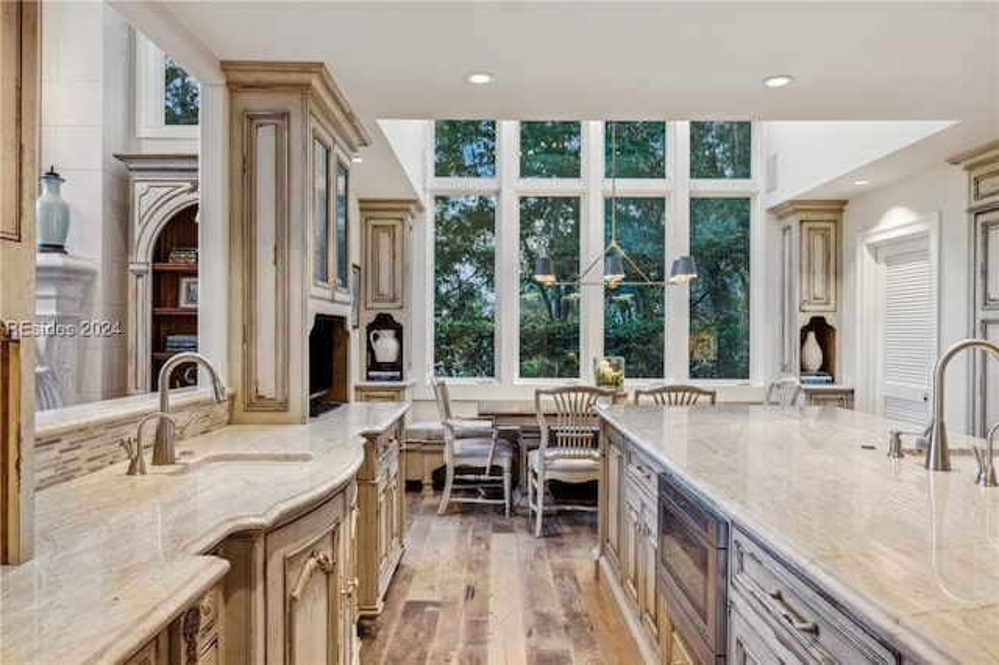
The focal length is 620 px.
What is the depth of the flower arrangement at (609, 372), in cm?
533.2
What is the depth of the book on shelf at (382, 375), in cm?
572.3
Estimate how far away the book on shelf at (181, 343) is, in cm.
422.3
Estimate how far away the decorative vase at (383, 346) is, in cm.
578.5
